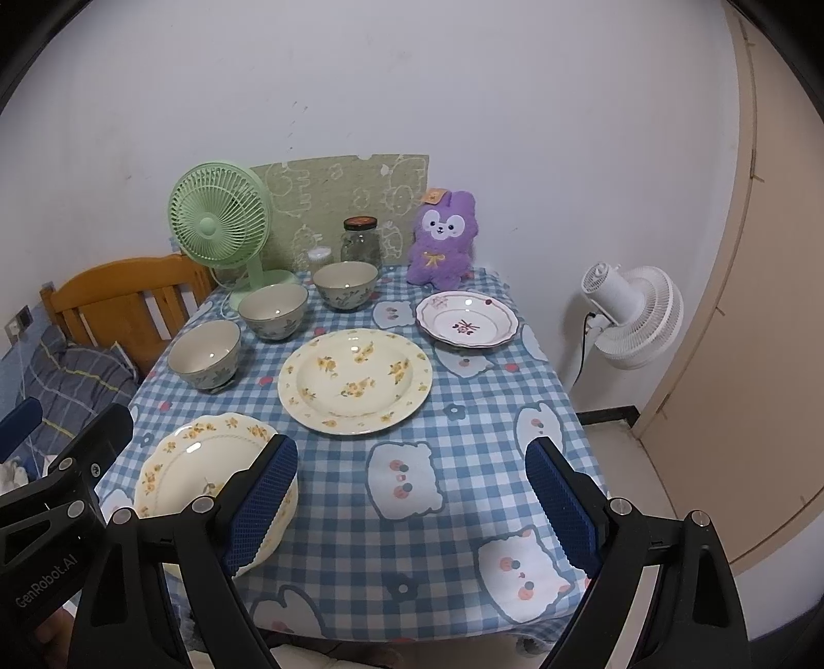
Which side border of the image, left or right, has more space between it and the white fan near (639, 305)?
left

Suppose the lens faces south horizontally: is the green desk fan near (219, 203) more to the east or west of the image centre?
east

Which side of the frame, left or right, would you cut away to lose the green desk fan near (219, 203) while keeping the purple plush toy?
left

If the camera were focused on the purple plush toy, would switching to the green desk fan near (219, 203) mean focusing farther away?
no

To place a cup beside the purple plush toy on the side away from the white fan near (639, 305), should it go left or right of the purple plush toy in the image?
left

First claim: the green desk fan near (219, 203) is nearer the camera than the white fan near (639, 305). Second claim: the white fan near (639, 305) is nearer the camera than the green desk fan near (219, 203). Which is false, the first claim or the second claim?
the second claim

